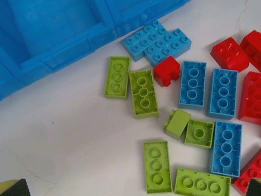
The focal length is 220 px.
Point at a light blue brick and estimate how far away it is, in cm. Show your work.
Location: (226, 147)
Opposite edges: (224, 174), (227, 122)
Span in pixels = √((227 − 224)² + (174 − 122)²) = 52 px
Actual span ≈ 6.4 cm
Distance from the camera = focal length × actual span ÷ span in pixels = 220 × 6.4 ÷ 52 = 27.1 cm
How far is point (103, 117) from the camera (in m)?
0.315
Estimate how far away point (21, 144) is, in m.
0.318
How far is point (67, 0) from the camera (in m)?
0.385
